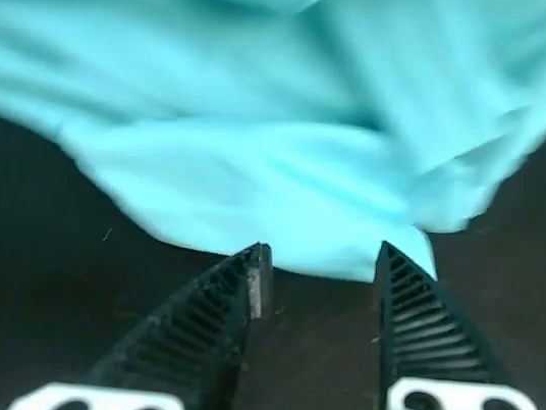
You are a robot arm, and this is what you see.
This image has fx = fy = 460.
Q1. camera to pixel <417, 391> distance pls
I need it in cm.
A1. 7.8 cm

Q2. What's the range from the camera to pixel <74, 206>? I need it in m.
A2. 0.191 m

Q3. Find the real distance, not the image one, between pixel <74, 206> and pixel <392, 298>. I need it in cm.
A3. 13.9 cm

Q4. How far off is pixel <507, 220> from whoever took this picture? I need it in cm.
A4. 18.7 cm

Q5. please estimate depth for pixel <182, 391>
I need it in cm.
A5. 8.3 cm

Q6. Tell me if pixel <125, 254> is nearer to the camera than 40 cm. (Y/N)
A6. Y

